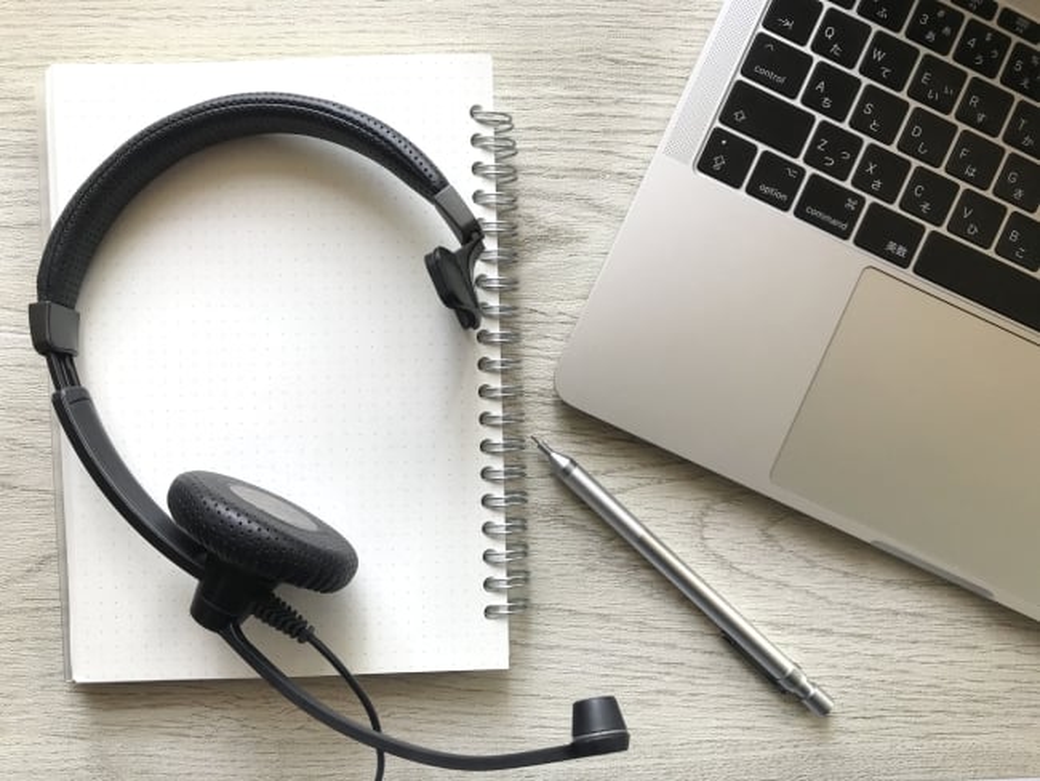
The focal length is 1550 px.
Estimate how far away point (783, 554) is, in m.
0.541
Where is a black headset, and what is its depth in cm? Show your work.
Location: (226, 506)
Opposite edges: (159, 122), (380, 775)
Size in the image = √((380 - 159)² + (775 - 122)²) = 689 px
True size ≈ 22.4 cm
Distance = focal length × true size / size in the image = 1550 × 22.4 / 689 = 50.4 cm
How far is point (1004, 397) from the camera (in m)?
0.518
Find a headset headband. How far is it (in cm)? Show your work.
Location: (135, 180)
Opposite edges: (53, 396), (380, 122)
Size in the image = √((380 - 53)² + (396 - 122)²) = 427 px
True size ≈ 14.0 cm
Distance = focal length × true size / size in the image = 1550 × 14.0 / 427 = 50.8 cm
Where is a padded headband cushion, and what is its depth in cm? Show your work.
Location: (197, 138)
Opposite edges: (60, 218), (376, 119)
Size in the image = √((376 - 60)² + (218 - 119)²) = 331 px
True size ≈ 10.9 cm
Distance = focal length × true size / size in the image = 1550 × 10.9 / 331 = 51.0 cm
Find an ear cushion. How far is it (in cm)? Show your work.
Location: (260, 532)
Opposite edges: (170, 490), (352, 575)
Size in the image = √((352 - 170)² + (575 - 490)²) = 201 px
True size ≈ 6.2 cm
Distance = focal length × true size / size in the image = 1550 × 6.2 / 201 = 47.8 cm
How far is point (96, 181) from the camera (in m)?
0.511
